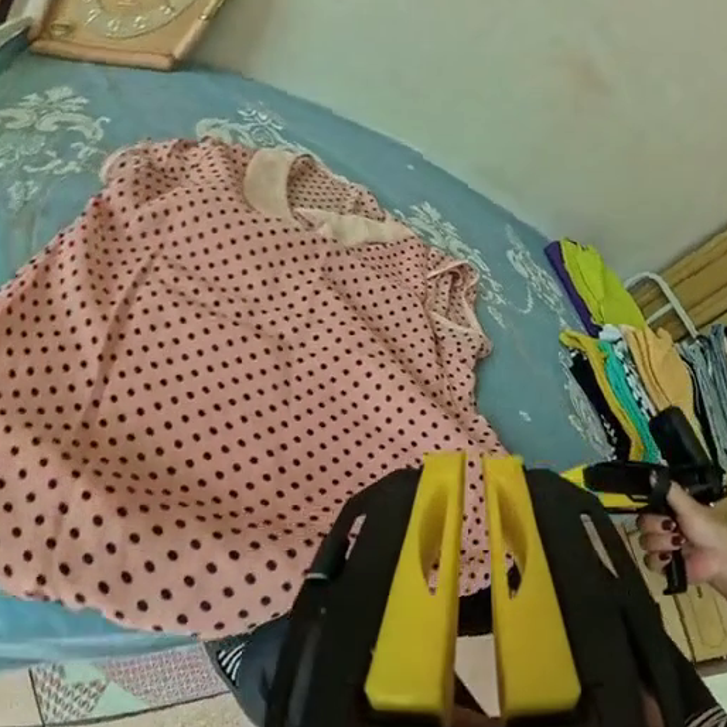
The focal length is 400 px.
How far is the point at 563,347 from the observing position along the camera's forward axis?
1.170 m

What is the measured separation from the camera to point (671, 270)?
199.1cm

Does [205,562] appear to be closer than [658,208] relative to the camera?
Yes

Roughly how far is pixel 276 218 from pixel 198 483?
46.4 cm

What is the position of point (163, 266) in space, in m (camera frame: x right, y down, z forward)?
(-0.296, -0.152, 0.568)

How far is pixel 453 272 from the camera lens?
0.962 m

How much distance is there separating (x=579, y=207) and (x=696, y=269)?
922 mm

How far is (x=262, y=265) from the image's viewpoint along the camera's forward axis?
0.664 meters

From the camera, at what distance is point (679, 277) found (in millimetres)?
1938

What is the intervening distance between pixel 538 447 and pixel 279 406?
55.4 centimetres

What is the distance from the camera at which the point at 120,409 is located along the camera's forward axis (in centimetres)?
41.9

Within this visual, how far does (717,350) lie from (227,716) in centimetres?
200.2

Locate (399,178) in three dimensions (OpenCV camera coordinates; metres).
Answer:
(0.084, -0.582, 1.223)

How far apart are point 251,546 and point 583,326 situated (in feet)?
4.864

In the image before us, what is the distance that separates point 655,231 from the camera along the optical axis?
185.1 centimetres

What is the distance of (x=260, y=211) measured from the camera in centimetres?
75.3

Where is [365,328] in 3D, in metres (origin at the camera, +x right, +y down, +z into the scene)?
(0.002, -0.056, 0.656)

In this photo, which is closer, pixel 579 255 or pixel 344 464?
pixel 344 464

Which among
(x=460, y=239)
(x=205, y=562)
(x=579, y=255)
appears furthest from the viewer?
(x=579, y=255)

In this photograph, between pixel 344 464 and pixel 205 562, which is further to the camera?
pixel 344 464

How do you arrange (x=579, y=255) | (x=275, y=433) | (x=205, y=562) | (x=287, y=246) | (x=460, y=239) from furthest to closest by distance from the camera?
(x=579, y=255) > (x=460, y=239) > (x=287, y=246) > (x=275, y=433) > (x=205, y=562)

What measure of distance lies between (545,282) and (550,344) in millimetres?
430

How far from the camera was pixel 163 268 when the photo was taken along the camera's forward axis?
567 mm
